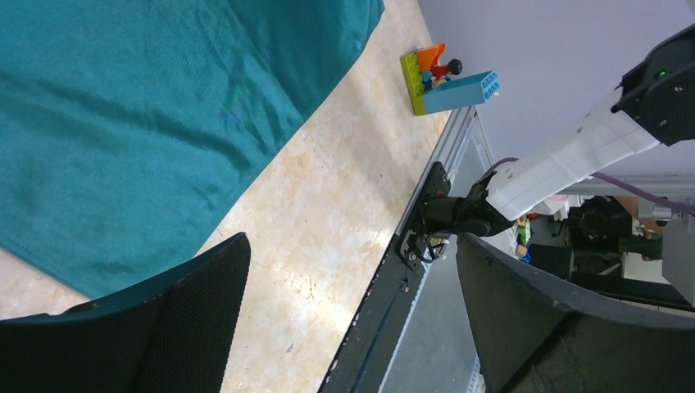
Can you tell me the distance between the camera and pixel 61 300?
237 mm

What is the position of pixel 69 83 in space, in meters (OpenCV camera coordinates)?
(-0.192, -0.077, 0.236)

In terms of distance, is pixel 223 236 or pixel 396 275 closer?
pixel 223 236

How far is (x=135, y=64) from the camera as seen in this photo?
10.53 inches

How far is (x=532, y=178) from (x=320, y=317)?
1.028 ft

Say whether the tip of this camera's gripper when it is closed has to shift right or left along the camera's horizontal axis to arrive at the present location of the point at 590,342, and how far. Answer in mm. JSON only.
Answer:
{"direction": "right", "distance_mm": 44}

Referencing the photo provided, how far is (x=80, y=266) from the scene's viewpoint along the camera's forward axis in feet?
0.800

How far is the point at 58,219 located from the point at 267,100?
0.663 feet

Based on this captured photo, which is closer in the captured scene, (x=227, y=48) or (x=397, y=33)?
(x=227, y=48)

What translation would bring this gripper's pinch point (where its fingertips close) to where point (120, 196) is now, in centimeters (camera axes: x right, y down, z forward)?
(-17.3, -2.0, 11.2)

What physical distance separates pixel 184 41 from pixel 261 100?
0.279 ft

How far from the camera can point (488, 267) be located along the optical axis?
114mm

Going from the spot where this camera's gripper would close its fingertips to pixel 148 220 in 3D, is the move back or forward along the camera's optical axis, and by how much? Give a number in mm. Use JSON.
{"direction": "forward", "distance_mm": 128}

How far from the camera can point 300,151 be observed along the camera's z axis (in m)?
0.399

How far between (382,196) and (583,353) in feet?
1.503

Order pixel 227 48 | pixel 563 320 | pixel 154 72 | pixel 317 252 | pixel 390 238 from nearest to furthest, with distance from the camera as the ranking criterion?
pixel 563 320 < pixel 154 72 < pixel 227 48 < pixel 317 252 < pixel 390 238

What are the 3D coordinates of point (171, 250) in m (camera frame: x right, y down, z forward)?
(-0.150, 0.044, 0.291)

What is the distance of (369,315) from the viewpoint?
19.81 inches

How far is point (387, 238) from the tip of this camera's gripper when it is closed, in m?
0.394

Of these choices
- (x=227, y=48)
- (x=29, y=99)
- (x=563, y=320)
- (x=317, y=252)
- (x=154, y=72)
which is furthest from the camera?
(x=317, y=252)

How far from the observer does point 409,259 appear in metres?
0.569

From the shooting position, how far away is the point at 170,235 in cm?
28.9

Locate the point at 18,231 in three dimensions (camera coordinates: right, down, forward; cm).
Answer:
(-20.9, 2.2, 21.9)

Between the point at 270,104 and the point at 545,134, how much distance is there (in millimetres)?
640

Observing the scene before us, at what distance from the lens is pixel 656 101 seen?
306mm

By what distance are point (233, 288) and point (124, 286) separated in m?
0.191

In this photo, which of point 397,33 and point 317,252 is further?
point 397,33
